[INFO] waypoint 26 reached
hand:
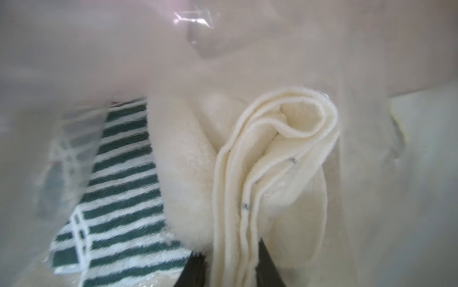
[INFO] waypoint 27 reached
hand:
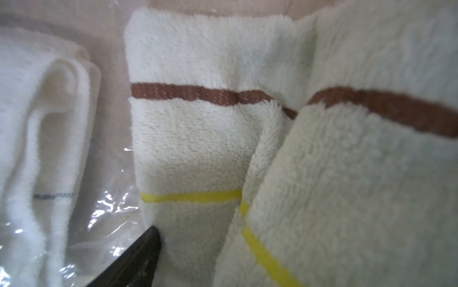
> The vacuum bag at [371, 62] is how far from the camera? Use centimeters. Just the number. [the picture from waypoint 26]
29
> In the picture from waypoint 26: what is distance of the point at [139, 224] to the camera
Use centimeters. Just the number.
20
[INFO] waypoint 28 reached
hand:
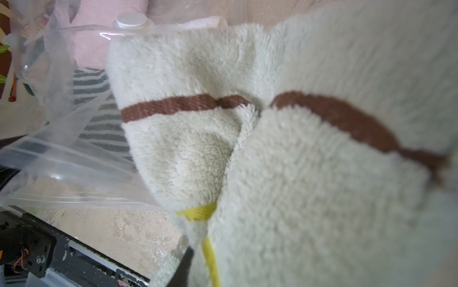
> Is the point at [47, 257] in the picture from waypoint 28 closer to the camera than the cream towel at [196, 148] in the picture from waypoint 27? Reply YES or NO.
NO.
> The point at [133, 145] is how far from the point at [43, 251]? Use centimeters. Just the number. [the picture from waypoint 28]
46
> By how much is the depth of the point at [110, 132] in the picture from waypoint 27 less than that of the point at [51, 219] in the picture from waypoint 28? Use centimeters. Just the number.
25
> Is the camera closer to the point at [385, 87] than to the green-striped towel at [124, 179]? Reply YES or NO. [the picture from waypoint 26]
NO.
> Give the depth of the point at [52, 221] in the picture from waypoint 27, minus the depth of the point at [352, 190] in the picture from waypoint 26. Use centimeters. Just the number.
-14
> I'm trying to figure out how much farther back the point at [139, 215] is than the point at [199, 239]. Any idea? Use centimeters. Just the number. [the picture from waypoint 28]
22
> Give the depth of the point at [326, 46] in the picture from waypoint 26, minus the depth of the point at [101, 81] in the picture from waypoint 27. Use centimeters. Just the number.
20
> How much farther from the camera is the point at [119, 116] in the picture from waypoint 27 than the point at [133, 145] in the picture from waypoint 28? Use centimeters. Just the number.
2
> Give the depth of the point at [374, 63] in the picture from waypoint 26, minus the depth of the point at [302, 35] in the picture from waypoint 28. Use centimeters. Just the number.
23
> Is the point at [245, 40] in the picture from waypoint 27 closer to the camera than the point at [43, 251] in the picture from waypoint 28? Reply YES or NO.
YES.
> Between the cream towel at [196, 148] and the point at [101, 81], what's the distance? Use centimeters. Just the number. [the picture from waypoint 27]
7
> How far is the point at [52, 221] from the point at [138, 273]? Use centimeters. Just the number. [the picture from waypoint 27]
6
